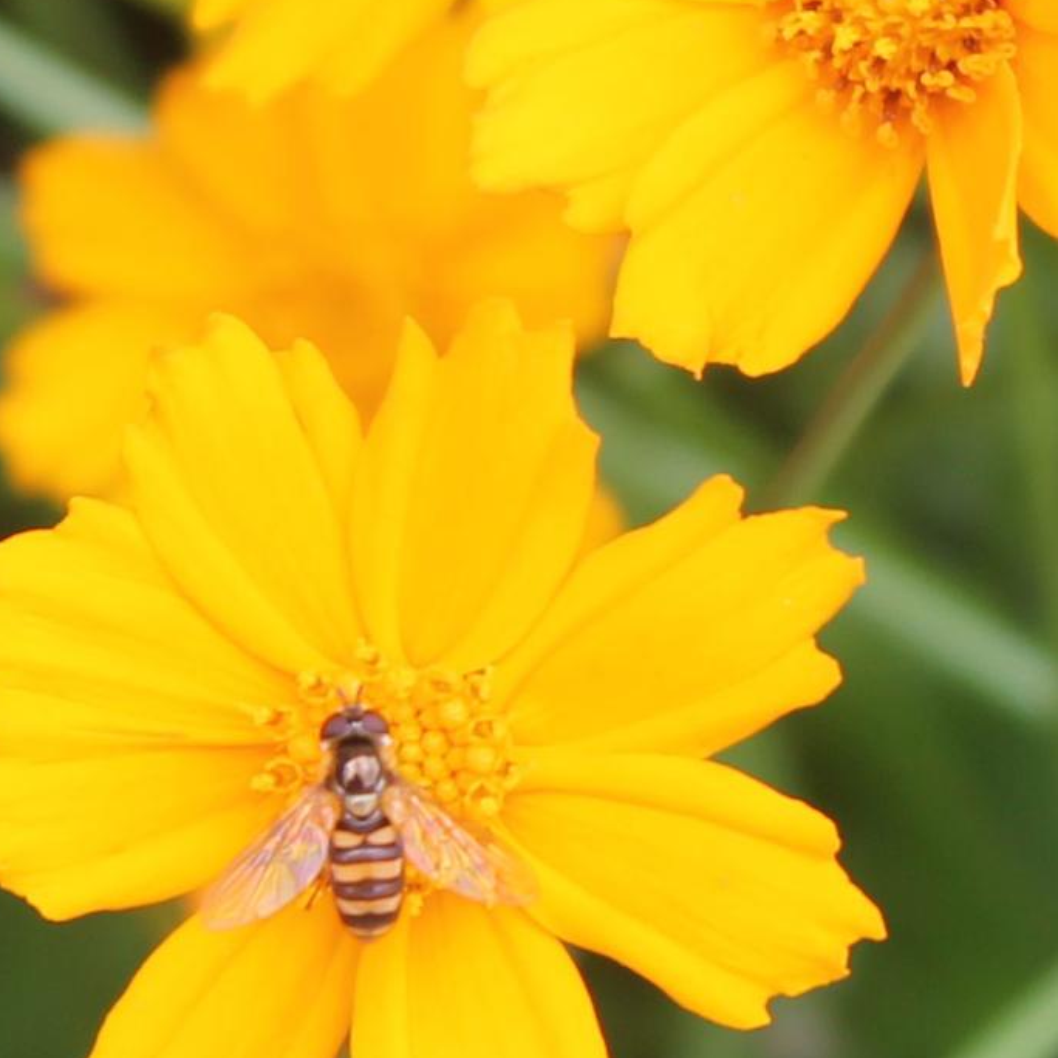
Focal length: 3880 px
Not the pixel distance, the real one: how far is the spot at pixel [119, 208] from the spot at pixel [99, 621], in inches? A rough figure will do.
2 in

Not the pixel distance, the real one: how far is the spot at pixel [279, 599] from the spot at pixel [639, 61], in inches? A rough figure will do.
1 in

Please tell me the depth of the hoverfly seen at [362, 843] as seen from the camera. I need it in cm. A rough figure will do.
15 cm

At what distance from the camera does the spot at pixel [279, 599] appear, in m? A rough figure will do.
0.15 m

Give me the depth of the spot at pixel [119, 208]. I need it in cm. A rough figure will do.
20 cm

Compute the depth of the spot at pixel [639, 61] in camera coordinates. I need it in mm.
151 mm

